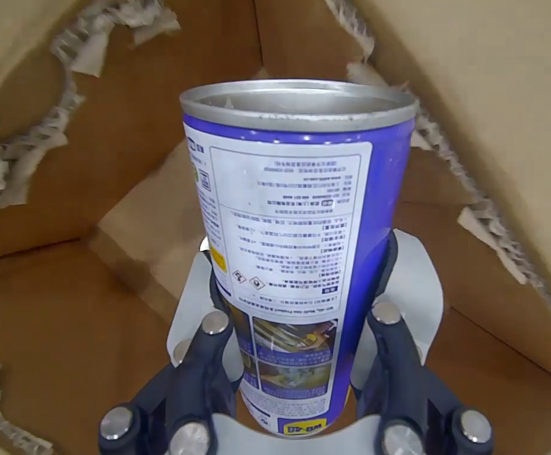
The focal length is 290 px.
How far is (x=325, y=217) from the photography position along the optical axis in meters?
0.068

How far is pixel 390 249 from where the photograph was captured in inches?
3.95

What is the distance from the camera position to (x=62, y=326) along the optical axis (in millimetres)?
201

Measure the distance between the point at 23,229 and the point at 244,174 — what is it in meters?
0.183

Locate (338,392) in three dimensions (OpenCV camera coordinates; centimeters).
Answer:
(2.4, 6.6, 10.8)

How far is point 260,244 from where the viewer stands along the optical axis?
0.246 feet

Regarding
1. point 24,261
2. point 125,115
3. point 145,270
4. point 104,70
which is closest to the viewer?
point 104,70

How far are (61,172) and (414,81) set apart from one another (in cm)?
17.7

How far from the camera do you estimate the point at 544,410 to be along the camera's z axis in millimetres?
148

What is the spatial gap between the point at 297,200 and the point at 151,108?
0.145 metres

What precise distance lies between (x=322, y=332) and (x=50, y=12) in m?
0.136

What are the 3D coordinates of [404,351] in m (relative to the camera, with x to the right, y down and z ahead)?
(0.034, 0.035, 0.073)

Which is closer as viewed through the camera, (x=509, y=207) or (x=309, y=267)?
(x=309, y=267)

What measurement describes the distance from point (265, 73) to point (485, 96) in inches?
7.25

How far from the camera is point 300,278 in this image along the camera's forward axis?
7.7cm

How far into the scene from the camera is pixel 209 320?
90 millimetres

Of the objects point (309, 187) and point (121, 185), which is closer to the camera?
point (309, 187)

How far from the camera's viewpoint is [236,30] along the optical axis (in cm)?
16.4

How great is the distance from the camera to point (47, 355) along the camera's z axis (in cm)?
17.9

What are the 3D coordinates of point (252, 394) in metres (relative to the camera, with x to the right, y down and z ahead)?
(-0.010, 0.067, 0.112)

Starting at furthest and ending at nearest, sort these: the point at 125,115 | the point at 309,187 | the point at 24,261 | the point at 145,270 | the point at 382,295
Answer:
the point at 145,270
the point at 24,261
the point at 125,115
the point at 382,295
the point at 309,187

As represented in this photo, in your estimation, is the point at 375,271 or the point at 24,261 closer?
the point at 375,271

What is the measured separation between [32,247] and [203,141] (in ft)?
0.714
